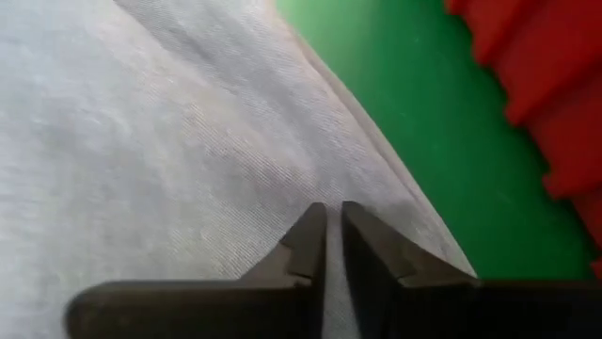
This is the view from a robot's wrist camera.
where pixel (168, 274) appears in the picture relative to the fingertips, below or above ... below
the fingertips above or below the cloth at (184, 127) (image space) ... below
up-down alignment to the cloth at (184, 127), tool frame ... up 1.1 inches
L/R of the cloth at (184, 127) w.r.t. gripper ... left
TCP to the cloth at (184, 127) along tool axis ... 1.2 inches
